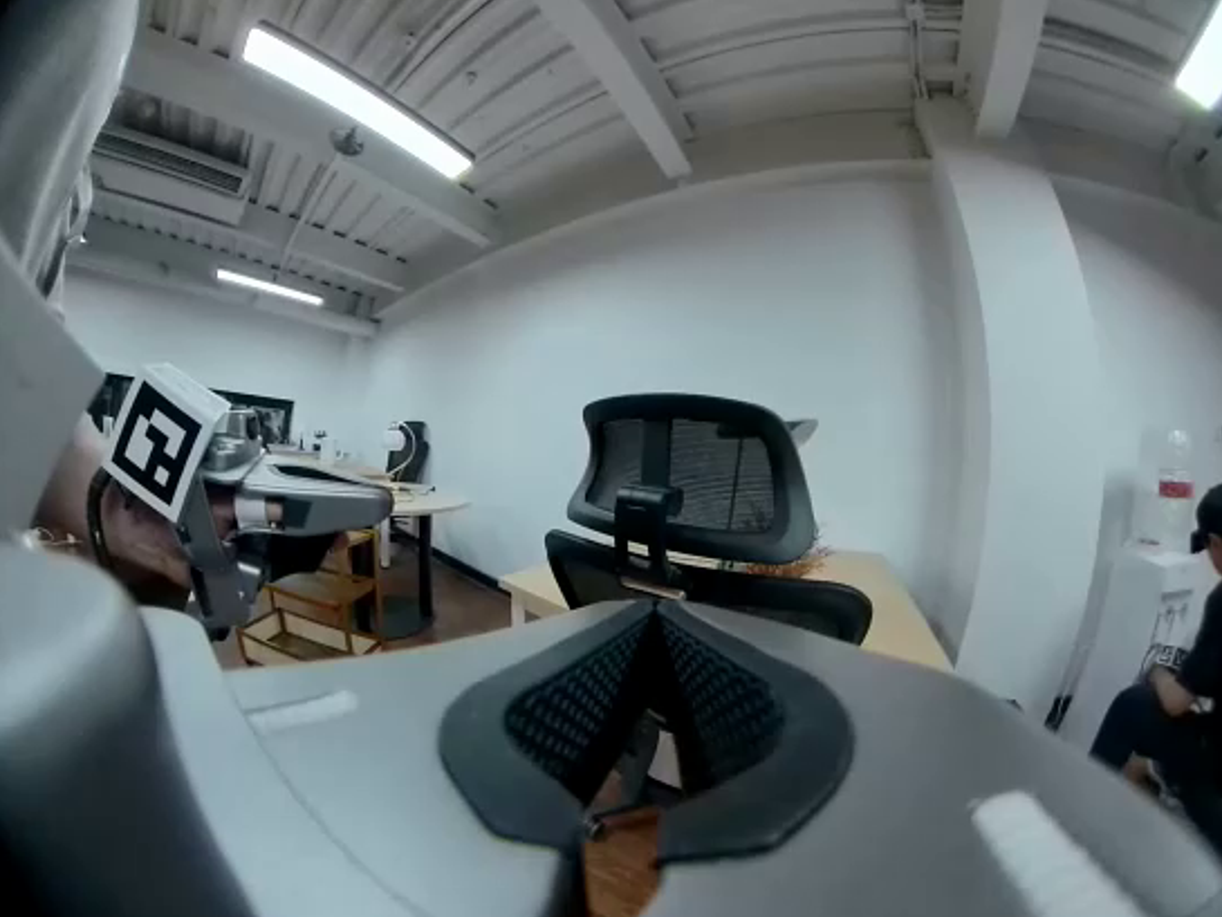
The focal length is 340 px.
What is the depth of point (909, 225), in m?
1.186
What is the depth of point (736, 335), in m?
1.528
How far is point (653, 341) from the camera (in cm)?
170.7
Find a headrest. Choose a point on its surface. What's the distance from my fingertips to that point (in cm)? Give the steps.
Where the fingertips would meet: pixel (637, 600), depth: about 10.7 cm
Headrest: pixel (729, 462), depth: about 37.0 cm
Forward = object depth - fingertip depth = 37.0 - 10.7 = 26.3 cm
Right of the fingertips: about 8.6 cm
Down from the fingertips: about -2.9 cm
Distance = sqrt(forward^2 + right^2 + down^2) = sqrt(26.3^2 + 8.6^2 + (-2.9)^2) = 27.8 cm
